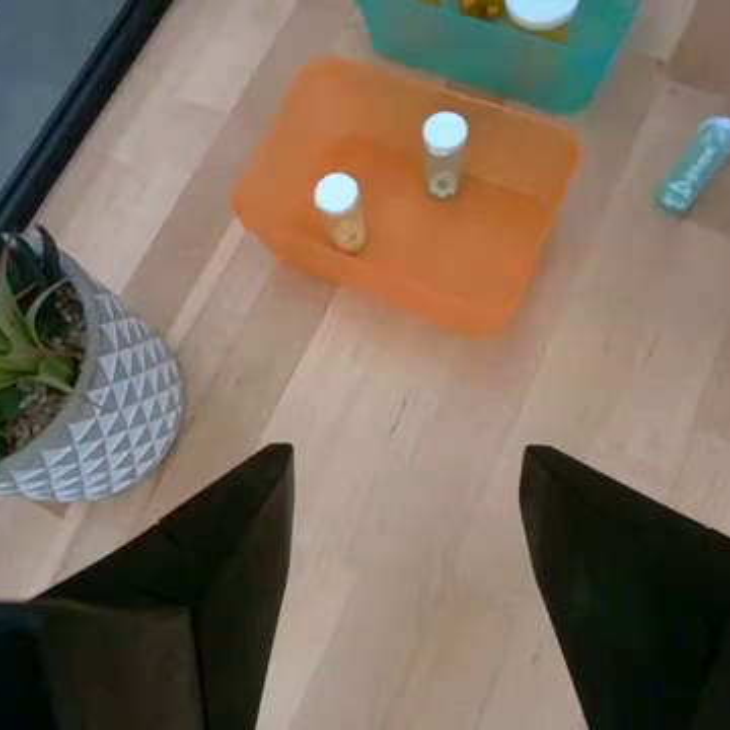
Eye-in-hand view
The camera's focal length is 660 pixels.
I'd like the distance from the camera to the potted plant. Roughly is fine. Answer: 29 centimeters
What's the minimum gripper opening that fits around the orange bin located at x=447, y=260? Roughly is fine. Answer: 13 centimeters
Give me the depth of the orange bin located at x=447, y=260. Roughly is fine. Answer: 44 centimeters
